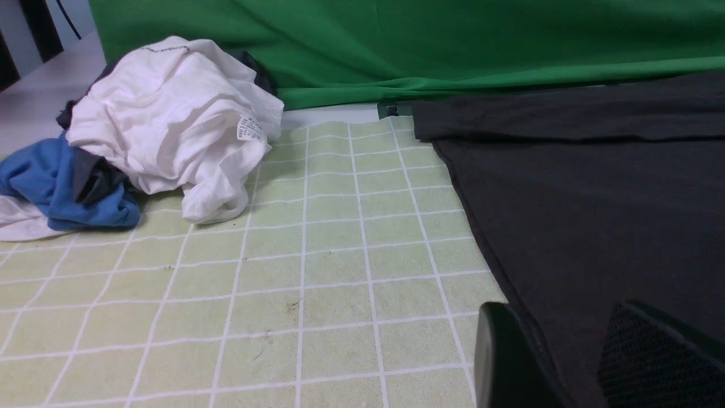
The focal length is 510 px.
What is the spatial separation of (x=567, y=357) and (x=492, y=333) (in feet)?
0.713

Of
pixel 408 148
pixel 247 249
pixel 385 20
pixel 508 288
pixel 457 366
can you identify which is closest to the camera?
pixel 457 366

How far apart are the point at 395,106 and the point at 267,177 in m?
0.201

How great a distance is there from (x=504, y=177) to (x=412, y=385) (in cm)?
23.4

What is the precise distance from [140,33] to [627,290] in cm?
57.6

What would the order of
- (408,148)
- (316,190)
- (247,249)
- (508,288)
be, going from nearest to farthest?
(508,288) < (247,249) < (316,190) < (408,148)

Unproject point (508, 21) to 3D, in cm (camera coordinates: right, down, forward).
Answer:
(16.9, -22.2, 60.4)

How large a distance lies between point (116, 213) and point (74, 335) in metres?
0.117

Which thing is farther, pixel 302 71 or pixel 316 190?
pixel 302 71

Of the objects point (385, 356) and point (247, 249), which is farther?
point (247, 249)

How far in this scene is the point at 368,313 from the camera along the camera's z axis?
332mm

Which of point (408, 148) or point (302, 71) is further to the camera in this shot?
point (302, 71)

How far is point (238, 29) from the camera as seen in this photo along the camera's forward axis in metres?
0.601

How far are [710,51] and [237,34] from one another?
1.901 feet

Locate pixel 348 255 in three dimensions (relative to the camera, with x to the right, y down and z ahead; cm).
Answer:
(-1.2, 3.4, 38.3)

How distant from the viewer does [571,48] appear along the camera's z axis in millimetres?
623

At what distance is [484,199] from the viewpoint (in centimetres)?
42.8

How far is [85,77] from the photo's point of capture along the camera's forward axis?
78.2 centimetres

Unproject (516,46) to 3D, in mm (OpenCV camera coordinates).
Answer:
(184, -198, 619)

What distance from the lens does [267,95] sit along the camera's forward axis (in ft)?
1.829

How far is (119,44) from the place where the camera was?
24.19 inches

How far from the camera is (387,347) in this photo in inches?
12.08

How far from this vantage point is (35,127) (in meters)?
0.629
